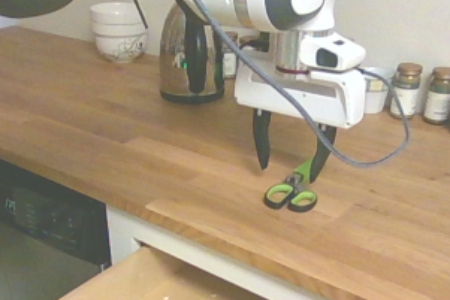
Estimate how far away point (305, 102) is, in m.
0.81
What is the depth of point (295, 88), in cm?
81.3
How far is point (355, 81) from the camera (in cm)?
75.6
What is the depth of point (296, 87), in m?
0.81
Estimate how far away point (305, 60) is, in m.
0.76
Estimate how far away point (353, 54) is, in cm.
74.9
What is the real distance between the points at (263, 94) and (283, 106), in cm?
3.6
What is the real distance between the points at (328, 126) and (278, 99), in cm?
8.3
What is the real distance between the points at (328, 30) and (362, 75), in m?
0.07
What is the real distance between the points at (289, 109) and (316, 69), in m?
0.08
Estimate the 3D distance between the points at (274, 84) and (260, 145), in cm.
10.2
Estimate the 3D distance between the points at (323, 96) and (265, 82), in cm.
9.6
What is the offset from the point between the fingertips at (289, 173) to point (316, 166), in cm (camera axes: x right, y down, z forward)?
3.1, -0.6, -4.9
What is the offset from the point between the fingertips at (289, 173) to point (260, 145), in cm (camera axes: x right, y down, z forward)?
-4.3, -4.4, 0.3
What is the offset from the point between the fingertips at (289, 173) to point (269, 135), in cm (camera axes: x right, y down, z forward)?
-3.1, -5.9, -0.4
